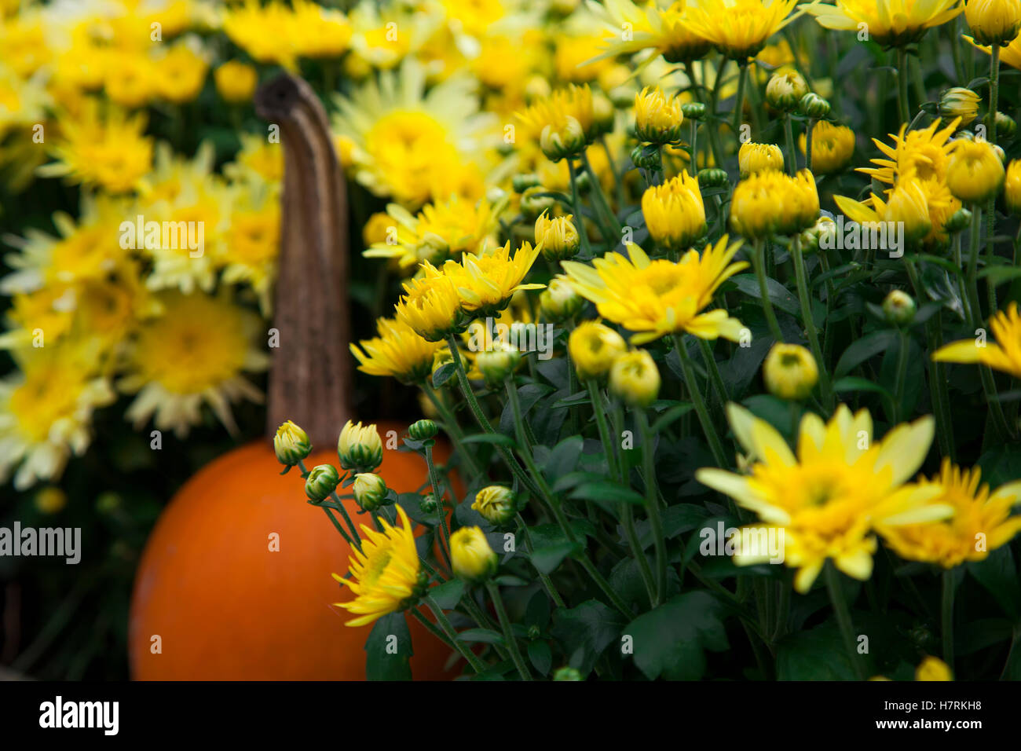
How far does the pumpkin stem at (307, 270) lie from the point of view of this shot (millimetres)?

approximately 557mm

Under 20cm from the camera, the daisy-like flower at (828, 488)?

no

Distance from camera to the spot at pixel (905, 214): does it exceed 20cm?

yes

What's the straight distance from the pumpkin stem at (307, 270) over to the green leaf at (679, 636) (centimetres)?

approximately 28.9cm

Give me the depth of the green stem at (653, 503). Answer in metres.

approximately 0.328m

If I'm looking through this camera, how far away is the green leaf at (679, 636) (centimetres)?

approximately 33.2cm

